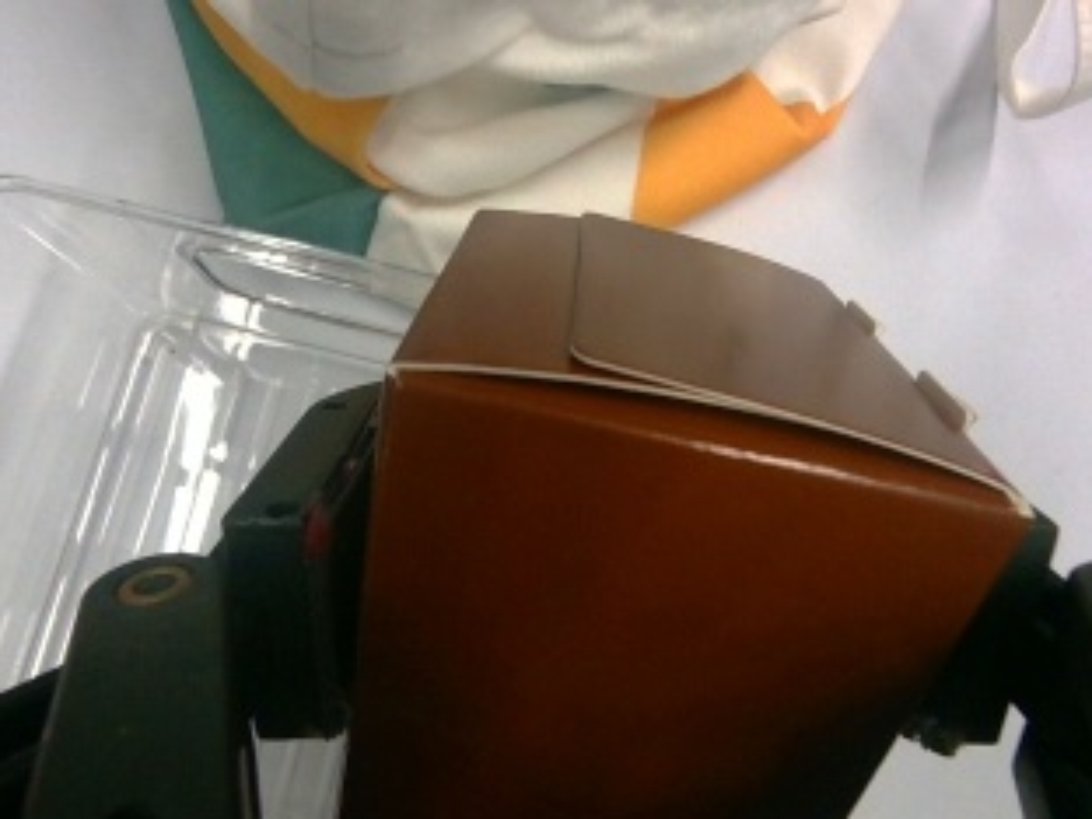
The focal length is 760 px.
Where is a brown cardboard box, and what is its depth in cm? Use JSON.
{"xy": [698, 526], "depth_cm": 6.8}
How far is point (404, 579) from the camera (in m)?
0.072
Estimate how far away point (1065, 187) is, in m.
0.237
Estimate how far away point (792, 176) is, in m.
0.233
